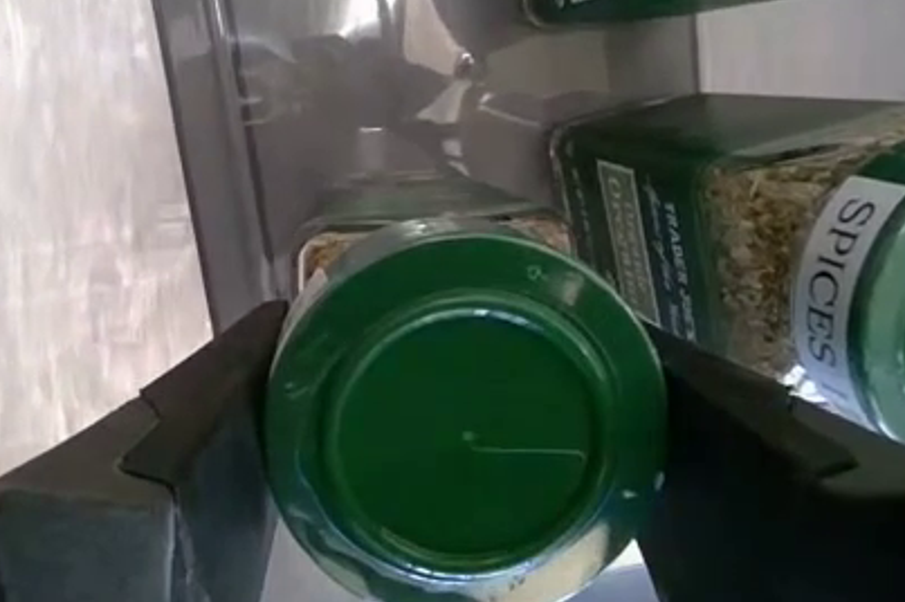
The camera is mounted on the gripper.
(1) Distance, please: fingertips to the green-lidded jar at [465, 421]. (Unit: centimeters) Tell me briefly.
Solution: Looks like 3.1 cm.
